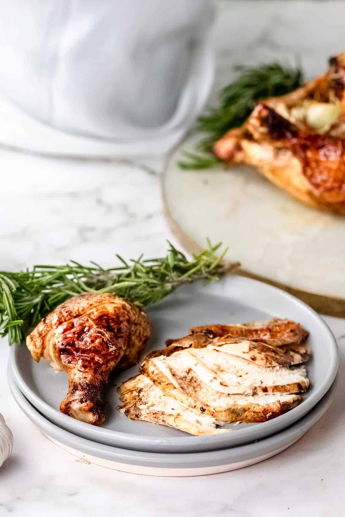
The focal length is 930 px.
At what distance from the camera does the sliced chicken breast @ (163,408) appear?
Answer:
Relative to the camera, the sliced chicken breast @ (163,408) sits at a depth of 61.1 centimetres.
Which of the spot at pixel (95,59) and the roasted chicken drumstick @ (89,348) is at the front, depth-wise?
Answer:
Weighing the spot at pixel (95,59) against the roasted chicken drumstick @ (89,348) for camera distance, the nearer is the roasted chicken drumstick @ (89,348).
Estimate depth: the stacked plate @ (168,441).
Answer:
The depth at the stacked plate @ (168,441) is 57.7 centimetres.
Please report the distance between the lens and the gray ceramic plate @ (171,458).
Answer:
The z-distance from the camera to the gray ceramic plate @ (171,458) is 57.8 centimetres.
